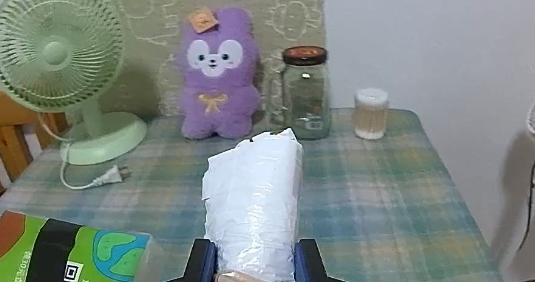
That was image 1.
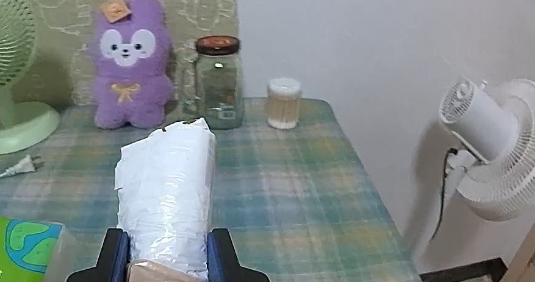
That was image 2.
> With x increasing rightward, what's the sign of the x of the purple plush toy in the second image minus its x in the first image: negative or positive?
negative
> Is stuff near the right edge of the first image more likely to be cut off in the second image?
no
